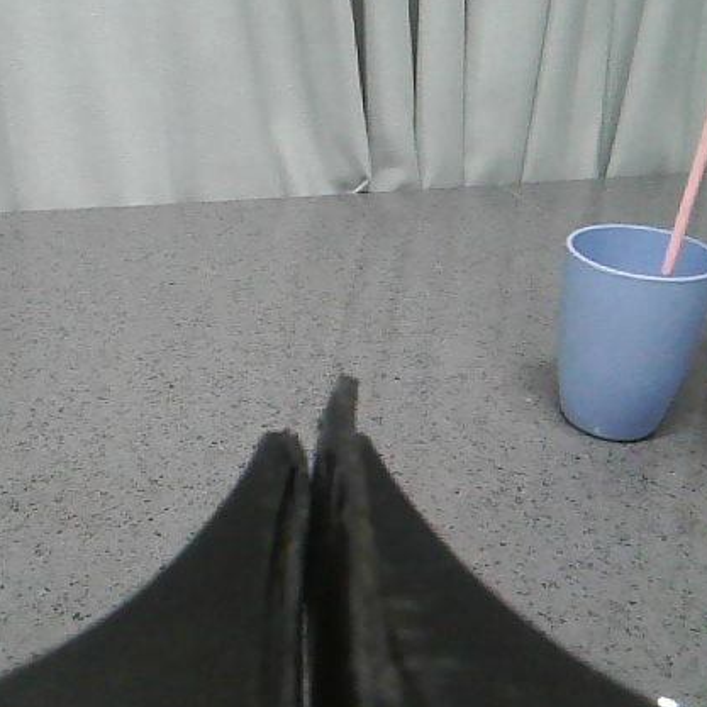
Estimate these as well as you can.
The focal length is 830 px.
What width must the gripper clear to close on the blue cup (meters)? About 0.070 m across.
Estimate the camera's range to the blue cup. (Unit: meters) 0.422 m.
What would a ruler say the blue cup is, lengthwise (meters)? That's around 0.120 m.
